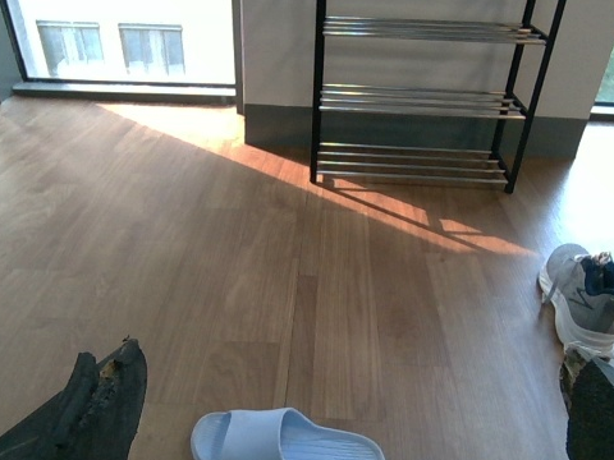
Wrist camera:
**Question:** Relative to the camera, is the spot at (x=504, y=176) farther off than the spot at (x=147, y=329)? Reply YES or NO.
**Answer:** YES.

**Question:** What's the depth of the spot at (x=450, y=212) in this frame in centimeters?
**Answer:** 116.2 cm.

**Question:** Can you tell how far the spot at (x=67, y=132) is from the camera in centimeters?
**Answer:** 153.9 cm.

